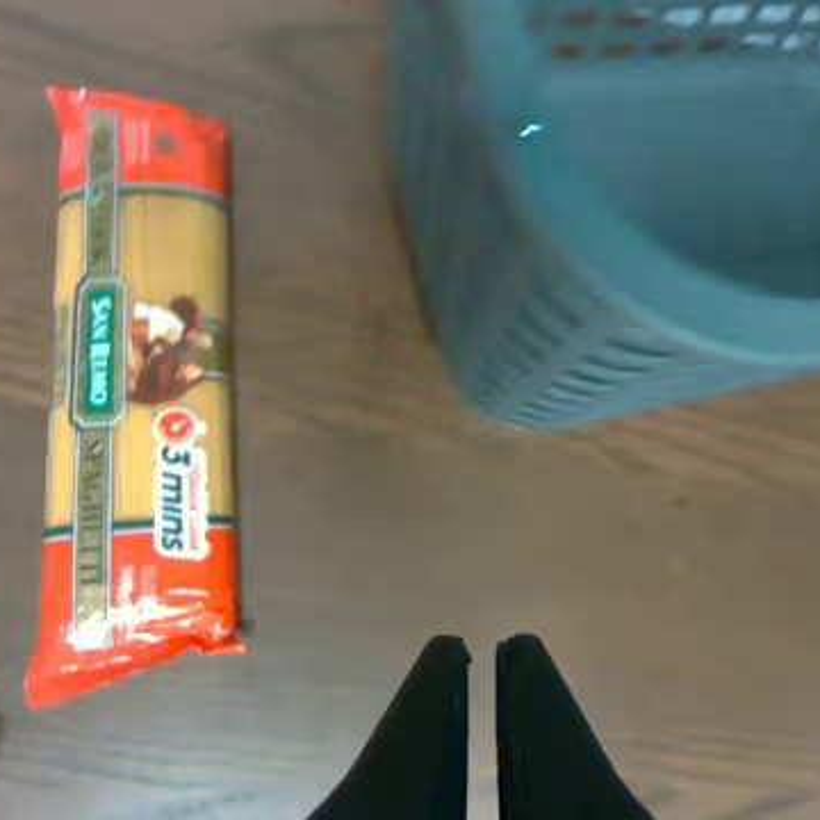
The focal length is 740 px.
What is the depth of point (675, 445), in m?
0.469
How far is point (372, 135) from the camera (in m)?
0.477
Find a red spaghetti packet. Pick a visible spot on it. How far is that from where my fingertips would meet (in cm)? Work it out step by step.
Where the fingertips would meet: pixel (476, 673), depth ≈ 9.5 cm
Red spaghetti packet: pixel (142, 520), depth ≈ 35.2 cm
Ahead = object depth - fingertip depth = 35.2 - 9.5 = 25.7 cm
Right of the fingertips ≈ -16.2 cm
Down from the fingertips ≈ 1.8 cm
Distance = √(ahead² + right² + down²) = √(25.7² + (-16.2)² + 1.8²) = 30.4 cm
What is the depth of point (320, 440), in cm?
41.6
